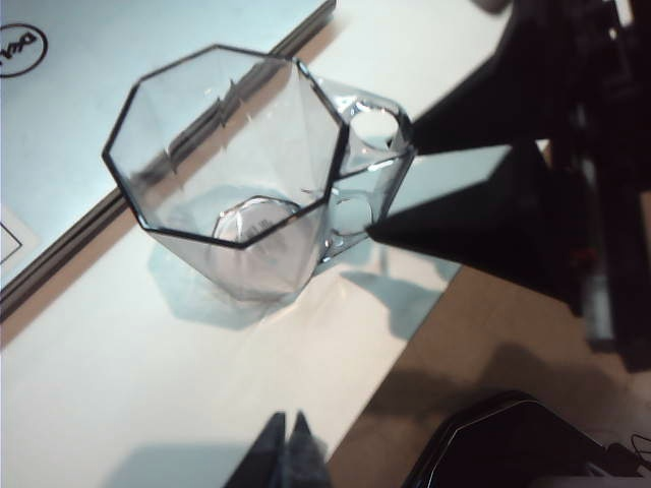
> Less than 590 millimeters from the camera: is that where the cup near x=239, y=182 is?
yes
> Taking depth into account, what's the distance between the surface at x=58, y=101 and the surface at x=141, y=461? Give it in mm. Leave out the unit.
194
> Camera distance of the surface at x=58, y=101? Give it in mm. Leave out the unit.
256
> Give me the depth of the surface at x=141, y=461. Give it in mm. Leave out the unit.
212
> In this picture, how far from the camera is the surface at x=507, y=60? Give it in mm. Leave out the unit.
183
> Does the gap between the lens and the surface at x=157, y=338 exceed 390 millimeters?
no
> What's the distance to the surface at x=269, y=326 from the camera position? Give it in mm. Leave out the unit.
236
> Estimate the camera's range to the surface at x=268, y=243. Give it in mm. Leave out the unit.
148
